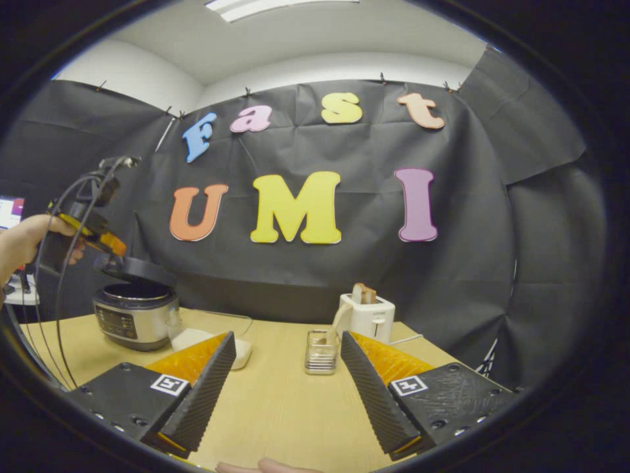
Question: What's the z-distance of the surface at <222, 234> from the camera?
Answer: 0.864 m

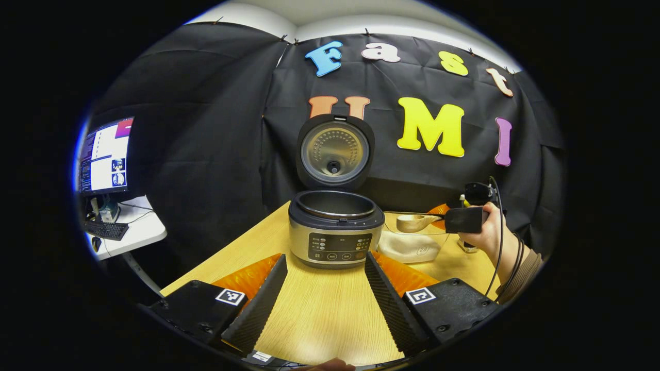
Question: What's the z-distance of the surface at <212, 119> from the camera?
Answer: 0.586 m

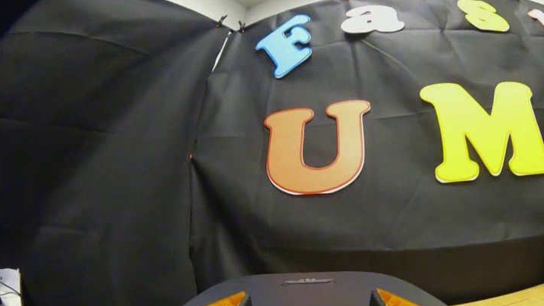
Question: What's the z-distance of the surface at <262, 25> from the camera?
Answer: 0.966 m

